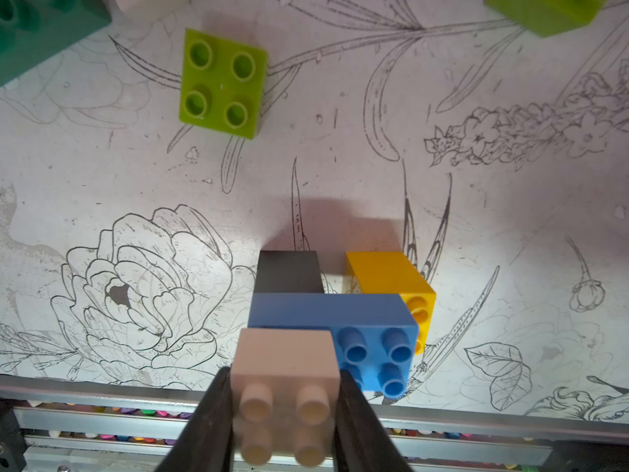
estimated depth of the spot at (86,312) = 155 millimeters.
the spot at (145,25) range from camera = 107 millimeters.
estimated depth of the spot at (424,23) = 119 millimeters.
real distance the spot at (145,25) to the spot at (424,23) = 119 millimeters.
